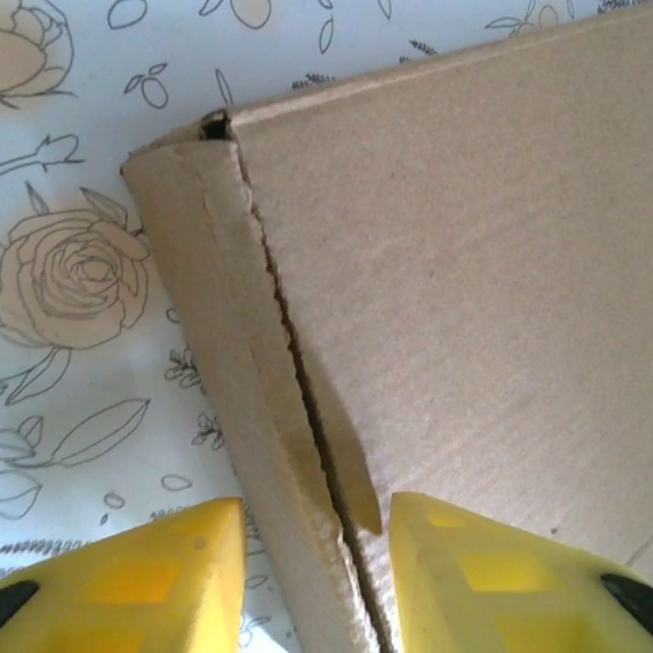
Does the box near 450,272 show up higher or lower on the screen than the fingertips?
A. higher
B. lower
A. higher
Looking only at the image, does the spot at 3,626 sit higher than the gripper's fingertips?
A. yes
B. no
B. no
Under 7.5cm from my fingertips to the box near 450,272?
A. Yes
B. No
A. Yes
